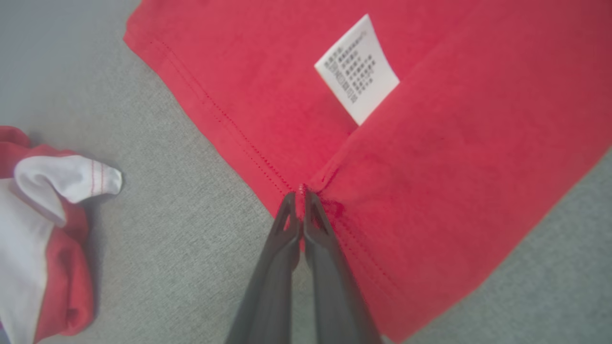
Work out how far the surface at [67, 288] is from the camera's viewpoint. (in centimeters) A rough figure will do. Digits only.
14

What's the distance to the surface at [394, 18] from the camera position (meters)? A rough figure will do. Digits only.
0.11

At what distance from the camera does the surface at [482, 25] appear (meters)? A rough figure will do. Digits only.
0.10

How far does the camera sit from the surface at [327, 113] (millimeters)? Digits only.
118

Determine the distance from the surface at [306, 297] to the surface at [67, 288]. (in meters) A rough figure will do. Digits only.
0.15

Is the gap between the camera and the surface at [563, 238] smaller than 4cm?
No

